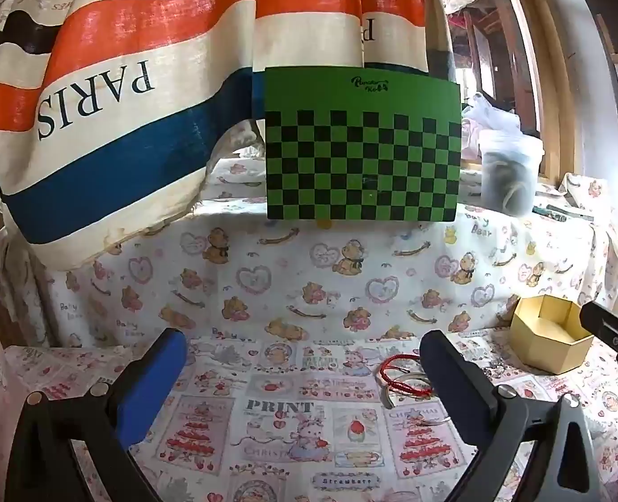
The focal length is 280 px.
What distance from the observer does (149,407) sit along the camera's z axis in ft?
0.220

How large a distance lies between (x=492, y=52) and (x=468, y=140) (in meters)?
0.858

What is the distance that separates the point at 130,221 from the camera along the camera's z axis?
22.9cm

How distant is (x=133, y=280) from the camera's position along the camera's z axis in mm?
267

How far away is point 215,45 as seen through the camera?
20.2 centimetres

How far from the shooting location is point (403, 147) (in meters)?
0.210

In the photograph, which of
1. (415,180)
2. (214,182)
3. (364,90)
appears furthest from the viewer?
(214,182)

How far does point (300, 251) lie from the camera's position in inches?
10.40

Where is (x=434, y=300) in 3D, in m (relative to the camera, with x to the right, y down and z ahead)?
(0.142, 0.055, 0.284)

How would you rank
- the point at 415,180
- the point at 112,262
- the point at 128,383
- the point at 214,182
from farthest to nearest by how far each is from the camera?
the point at 214,182 > the point at 112,262 > the point at 415,180 > the point at 128,383

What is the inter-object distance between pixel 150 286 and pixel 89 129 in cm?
18.3

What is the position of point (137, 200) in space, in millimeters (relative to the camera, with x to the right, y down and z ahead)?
(-163, -48, 222)

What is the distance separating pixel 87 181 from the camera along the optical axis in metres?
0.181

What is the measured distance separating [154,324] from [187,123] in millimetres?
233

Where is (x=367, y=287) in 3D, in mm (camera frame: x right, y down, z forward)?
(60, 37, 278)

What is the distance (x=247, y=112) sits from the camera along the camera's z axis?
0.688ft

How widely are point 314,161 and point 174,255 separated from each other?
6.75 inches

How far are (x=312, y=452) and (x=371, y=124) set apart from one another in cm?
25.4

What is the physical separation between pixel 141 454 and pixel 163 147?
26.7 centimetres

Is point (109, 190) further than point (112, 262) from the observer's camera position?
No

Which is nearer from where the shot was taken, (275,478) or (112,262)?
(275,478)

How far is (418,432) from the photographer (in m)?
0.167

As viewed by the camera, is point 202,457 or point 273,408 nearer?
point 202,457
